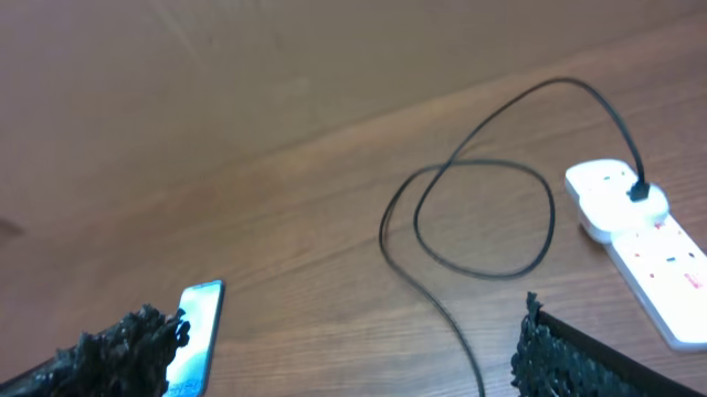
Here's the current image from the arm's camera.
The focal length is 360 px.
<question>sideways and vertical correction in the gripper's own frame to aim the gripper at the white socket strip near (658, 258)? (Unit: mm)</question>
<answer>289 millimeters right; 121 millimeters down</answer>
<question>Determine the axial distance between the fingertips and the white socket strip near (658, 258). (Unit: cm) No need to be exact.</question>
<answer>21 centimeters</answer>
